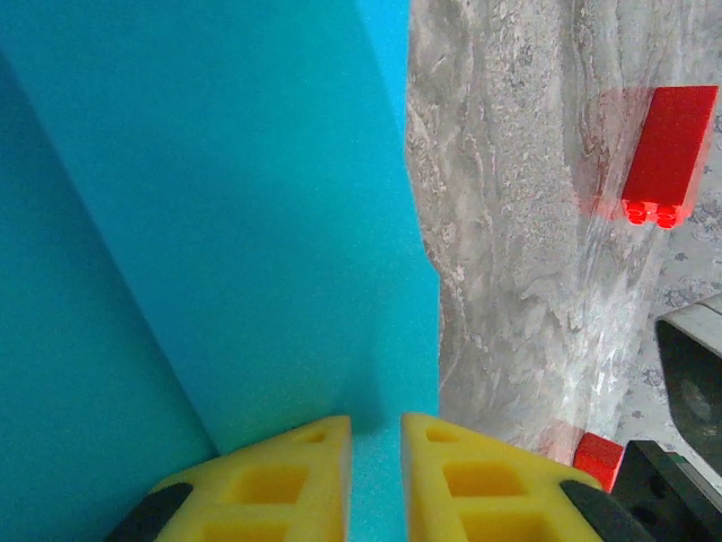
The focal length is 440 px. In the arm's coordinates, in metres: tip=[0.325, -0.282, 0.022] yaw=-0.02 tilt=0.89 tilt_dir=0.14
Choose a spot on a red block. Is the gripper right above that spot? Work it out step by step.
Red block: pixel (675, 140)
Spot straight below the gripper: (369, 436)
Offset right in the image ≈ 0.268 m
Offset up in the image ≈ 0.052 m
Image right, in the arm's axes = (cos(yaw), sin(yaw)) = (cos(-0.02), sin(-0.02)) = (1.000, -0.020)
Image up, in the arm's axes = (-sin(yaw), cos(yaw)) = (0.020, 1.000)
Move = offset right · image right + offset up · image up = 0.268 · (1.000, -0.020) + 0.052 · (0.020, 1.000) = (0.269, 0.047) m
Goal = tip + move = (0.325, -0.282) + (0.269, 0.047) = (0.594, -0.235) m
Distance to move = √(0.269² + 0.047²) = 0.273 m
Lined up (within 0.02 m)? 0.273 ≥ 0.02, so no
